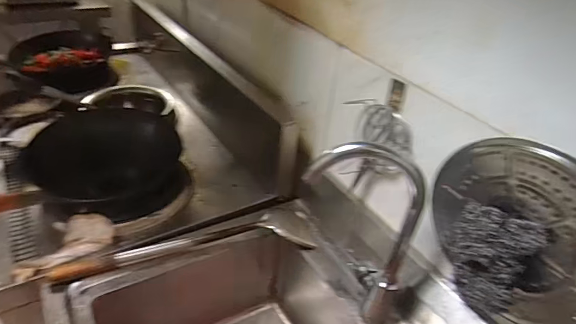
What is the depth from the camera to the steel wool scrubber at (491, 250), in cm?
55.9
